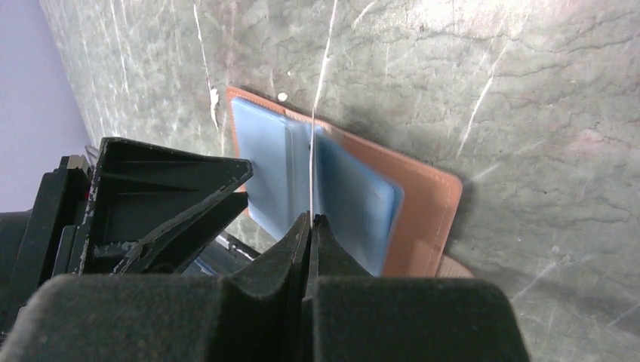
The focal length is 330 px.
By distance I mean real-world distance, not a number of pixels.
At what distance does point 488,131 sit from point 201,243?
181 millimetres

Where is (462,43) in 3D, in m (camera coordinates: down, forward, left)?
(-0.048, 0.115, -0.048)

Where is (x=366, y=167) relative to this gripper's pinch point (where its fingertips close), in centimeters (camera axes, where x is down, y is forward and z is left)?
(-2.4, 0.7, -2.5)

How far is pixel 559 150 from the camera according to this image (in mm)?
105

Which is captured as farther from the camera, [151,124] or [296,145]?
[151,124]

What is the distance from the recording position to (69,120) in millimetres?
619

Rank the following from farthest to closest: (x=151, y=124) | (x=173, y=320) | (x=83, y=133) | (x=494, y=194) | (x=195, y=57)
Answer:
1. (x=83, y=133)
2. (x=151, y=124)
3. (x=195, y=57)
4. (x=494, y=194)
5. (x=173, y=320)

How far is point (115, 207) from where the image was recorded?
16.8 centimetres

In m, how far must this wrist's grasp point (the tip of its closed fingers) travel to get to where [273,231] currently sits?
0.092

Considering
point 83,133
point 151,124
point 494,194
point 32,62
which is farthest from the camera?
point 83,133

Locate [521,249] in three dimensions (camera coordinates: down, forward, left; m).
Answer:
(0.026, 0.123, -0.074)

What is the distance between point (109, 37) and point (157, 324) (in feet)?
1.423

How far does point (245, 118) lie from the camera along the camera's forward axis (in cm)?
20.7

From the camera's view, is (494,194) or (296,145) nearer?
(494,194)

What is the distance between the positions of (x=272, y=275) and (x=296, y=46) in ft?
0.424

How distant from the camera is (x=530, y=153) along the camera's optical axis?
11.1 centimetres

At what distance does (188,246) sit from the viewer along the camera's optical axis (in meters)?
0.210

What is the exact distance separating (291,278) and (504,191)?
8.9cm

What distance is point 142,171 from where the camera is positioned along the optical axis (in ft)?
0.604

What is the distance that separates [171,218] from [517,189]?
0.162m

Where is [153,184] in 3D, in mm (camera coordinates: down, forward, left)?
(3, 176, 93)

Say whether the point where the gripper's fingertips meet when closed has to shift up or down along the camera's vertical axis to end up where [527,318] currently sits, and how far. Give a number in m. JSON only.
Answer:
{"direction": "down", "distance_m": 0.038}

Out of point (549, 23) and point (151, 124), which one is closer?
point (549, 23)

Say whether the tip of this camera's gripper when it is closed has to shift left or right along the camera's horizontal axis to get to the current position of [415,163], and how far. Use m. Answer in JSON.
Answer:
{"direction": "right", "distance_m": 0.044}

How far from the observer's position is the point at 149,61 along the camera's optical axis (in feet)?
1.001

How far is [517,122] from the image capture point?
111 millimetres
